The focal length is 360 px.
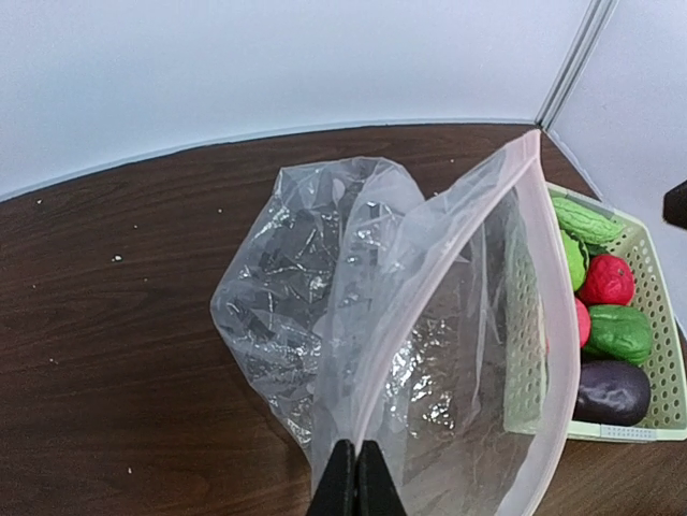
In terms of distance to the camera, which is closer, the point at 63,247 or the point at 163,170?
the point at 63,247

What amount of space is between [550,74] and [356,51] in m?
0.401

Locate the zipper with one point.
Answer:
(558, 324)

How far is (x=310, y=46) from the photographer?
429 millimetres

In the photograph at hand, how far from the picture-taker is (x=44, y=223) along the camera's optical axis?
1.220ft

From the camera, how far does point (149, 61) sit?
14.40 inches

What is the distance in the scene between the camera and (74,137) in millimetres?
397

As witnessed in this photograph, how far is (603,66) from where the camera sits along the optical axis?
48.3cm

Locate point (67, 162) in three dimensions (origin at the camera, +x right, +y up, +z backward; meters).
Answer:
(-0.443, 0.164, -0.422)

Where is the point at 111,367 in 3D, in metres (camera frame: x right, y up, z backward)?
(-0.238, -0.097, -0.293)

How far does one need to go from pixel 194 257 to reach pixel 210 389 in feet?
0.490

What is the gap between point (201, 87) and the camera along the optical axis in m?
0.426

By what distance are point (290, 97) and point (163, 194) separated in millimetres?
229

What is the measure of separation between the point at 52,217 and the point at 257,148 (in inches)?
12.45

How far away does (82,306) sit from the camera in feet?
1.052

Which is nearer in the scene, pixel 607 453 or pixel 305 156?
pixel 607 453

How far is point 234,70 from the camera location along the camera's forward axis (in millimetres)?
423

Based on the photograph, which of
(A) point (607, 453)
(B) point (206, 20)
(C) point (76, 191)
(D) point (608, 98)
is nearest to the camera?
(A) point (607, 453)
